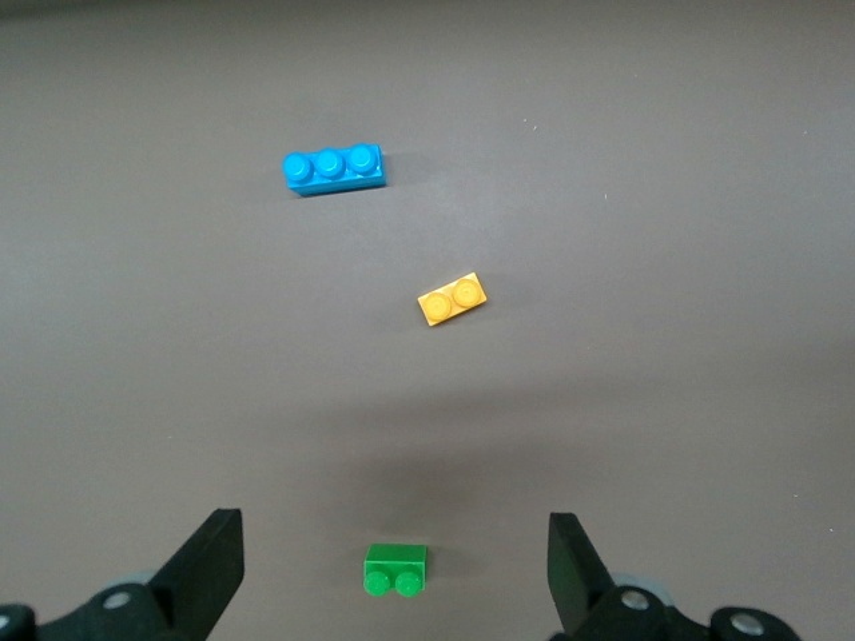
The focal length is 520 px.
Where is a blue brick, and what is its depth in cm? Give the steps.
Position in the image: (330, 170)
Edge pixels: (284, 176), (382, 163)
Apparent span = √((382 − 284)² + (176 − 163)²) = 99 px
Actual span ≈ 9.4 cm
Distance = focal length × actual span / apparent span = 520 × 9.4 / 99 = 49.4 cm
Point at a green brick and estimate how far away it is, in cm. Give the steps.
Position in the image: (396, 566)
Edge pixels: (364, 570), (425, 570)
Apparent span = 425 − 364 = 61 px
Actual span ≈ 6.2 cm
Distance = focal length × actual span / apparent span = 520 × 6.2 / 61 = 52.9 cm
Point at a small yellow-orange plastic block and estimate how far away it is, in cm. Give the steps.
Position in the image: (461, 294)
Edge pixels: (424, 312), (481, 286)
Apparent span = √((481 − 424)² + (312 − 286)²) = 63 px
Actual span ≈ 6.1 cm
Distance = focal length × actual span / apparent span = 520 × 6.1 / 63 = 50.3 cm
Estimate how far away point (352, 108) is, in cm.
53.5
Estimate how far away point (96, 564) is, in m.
0.579
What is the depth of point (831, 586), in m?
0.553
